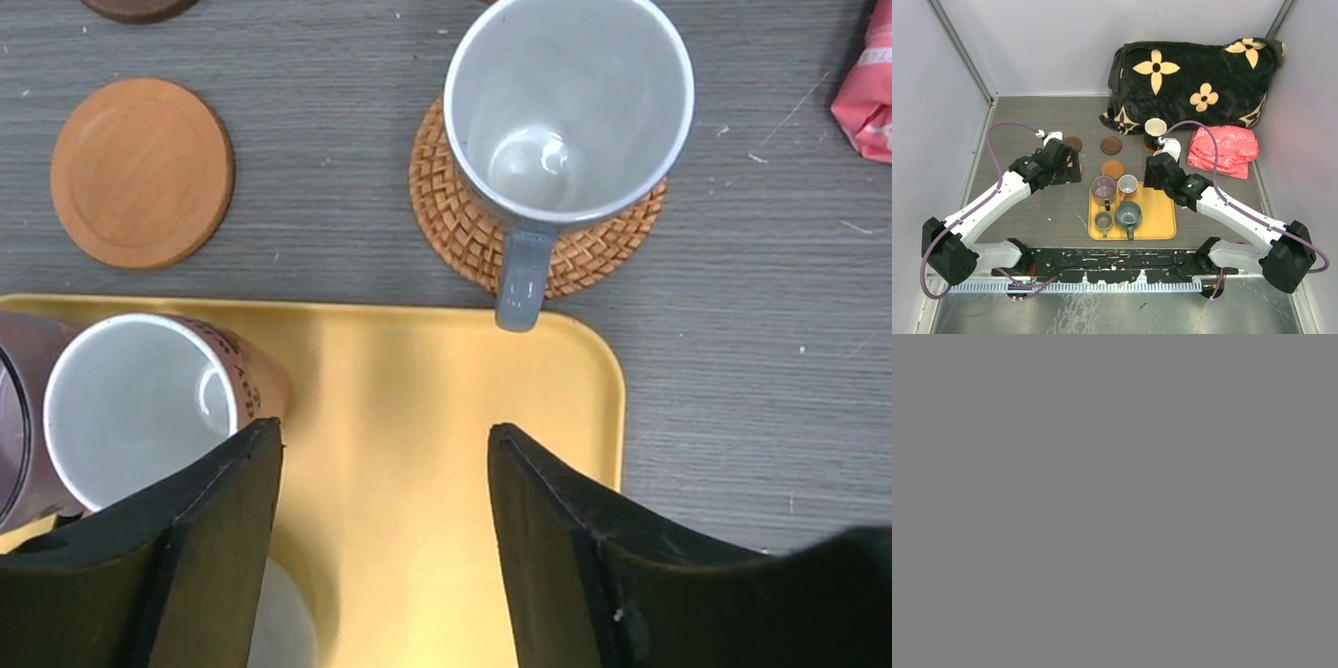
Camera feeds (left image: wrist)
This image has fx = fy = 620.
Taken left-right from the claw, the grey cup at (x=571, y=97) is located 69 mm right.
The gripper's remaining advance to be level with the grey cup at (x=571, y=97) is 138 mm.
